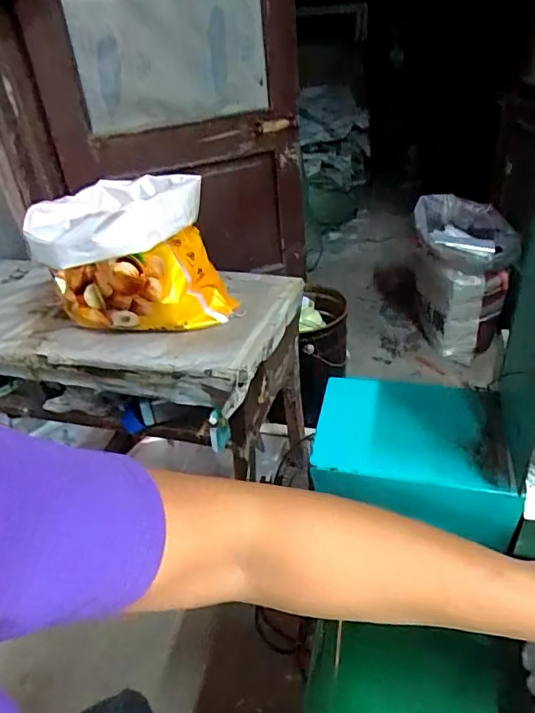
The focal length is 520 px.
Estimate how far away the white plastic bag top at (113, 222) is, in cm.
100.2
